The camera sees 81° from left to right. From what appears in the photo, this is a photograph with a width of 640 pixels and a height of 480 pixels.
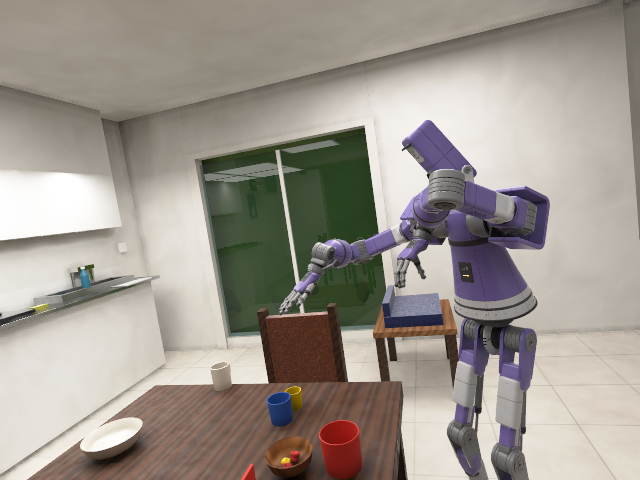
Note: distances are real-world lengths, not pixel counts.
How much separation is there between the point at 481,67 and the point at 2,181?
394.6 cm

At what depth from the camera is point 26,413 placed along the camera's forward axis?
2.61 metres

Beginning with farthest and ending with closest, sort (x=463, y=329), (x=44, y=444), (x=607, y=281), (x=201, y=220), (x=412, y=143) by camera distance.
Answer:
(x=201, y=220), (x=607, y=281), (x=44, y=444), (x=463, y=329), (x=412, y=143)

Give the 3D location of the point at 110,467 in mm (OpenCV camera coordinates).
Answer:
(-631, 685, 1129)

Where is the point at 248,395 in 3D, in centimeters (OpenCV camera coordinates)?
(-27.8, 60.4, 145.8)

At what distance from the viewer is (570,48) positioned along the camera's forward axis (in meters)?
3.07

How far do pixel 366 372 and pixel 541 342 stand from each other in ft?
5.03

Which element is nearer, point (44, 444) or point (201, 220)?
point (44, 444)

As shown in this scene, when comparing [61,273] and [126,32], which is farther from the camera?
[61,273]

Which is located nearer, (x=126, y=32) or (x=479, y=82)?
(x=126, y=32)

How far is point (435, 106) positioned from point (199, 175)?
8.197 ft

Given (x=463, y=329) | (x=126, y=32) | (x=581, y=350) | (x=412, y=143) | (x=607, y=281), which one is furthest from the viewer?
(x=607, y=281)

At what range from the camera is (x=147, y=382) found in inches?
141.89

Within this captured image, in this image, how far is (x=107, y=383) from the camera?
3274mm

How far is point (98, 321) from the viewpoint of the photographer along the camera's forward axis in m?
3.26

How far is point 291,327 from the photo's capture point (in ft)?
6.32

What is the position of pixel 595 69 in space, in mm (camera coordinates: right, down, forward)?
(2235, -1383, 3043)

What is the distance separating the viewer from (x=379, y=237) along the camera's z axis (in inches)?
61.82

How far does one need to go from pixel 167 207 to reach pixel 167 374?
177.8 centimetres

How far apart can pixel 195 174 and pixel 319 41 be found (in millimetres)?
1927

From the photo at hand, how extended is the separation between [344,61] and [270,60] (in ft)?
2.31

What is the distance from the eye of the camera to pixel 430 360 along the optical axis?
10.462 ft

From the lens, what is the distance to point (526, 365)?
129.1 cm
